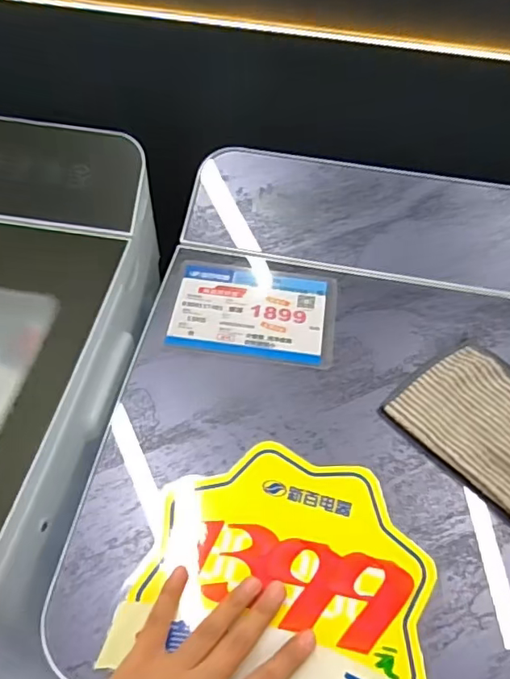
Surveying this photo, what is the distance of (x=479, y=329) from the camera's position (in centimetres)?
50.1

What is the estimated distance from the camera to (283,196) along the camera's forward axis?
1.886 feet

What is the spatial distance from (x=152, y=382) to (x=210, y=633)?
0.204 m

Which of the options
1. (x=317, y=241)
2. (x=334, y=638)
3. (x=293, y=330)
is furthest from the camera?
(x=317, y=241)

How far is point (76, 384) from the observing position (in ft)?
1.532

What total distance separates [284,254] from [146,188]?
17.8 cm

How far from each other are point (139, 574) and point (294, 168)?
0.432m

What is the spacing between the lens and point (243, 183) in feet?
1.898

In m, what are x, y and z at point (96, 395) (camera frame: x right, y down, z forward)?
(-0.153, 0.055, 0.513)

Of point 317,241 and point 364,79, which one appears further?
point 364,79

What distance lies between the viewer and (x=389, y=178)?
567mm

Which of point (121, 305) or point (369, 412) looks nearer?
point (369, 412)

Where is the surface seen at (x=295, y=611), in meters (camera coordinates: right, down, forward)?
(0.027, 0.180, 0.338)

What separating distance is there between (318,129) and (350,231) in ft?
0.940

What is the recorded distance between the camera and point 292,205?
22.52 inches

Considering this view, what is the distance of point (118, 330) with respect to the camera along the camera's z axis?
1.808ft

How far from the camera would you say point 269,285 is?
520 millimetres

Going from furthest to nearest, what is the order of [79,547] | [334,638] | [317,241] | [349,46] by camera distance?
[349,46]
[317,241]
[79,547]
[334,638]

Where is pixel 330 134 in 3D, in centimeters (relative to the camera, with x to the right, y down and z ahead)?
(10.7, -28.8, 77.3)

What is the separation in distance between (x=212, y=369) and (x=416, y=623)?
24.8 centimetres

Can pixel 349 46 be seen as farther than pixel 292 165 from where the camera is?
Yes

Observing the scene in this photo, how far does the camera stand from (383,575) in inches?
13.93

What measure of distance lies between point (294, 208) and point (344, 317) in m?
0.143
